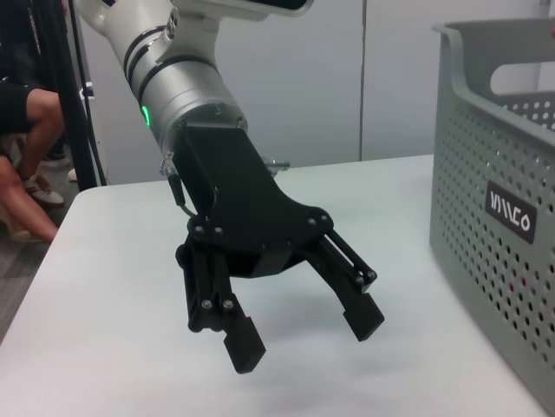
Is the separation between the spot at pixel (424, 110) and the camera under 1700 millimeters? yep
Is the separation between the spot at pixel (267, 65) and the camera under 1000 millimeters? yep
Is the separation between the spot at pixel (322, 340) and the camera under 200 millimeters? nope
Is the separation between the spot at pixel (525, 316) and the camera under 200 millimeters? nope
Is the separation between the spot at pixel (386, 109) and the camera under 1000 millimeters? yep
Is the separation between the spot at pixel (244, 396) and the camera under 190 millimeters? nope
